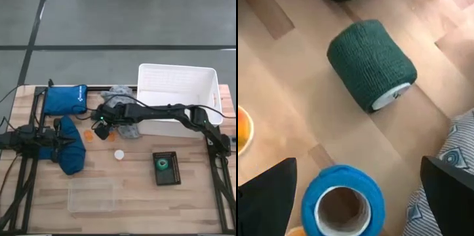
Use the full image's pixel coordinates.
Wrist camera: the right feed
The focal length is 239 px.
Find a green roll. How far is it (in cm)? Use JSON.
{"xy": [371, 64], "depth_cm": 15.6}
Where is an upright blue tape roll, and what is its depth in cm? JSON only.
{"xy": [342, 210], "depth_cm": 17.7}
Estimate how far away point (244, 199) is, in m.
0.066
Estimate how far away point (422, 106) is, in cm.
19.5
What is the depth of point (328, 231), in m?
0.151
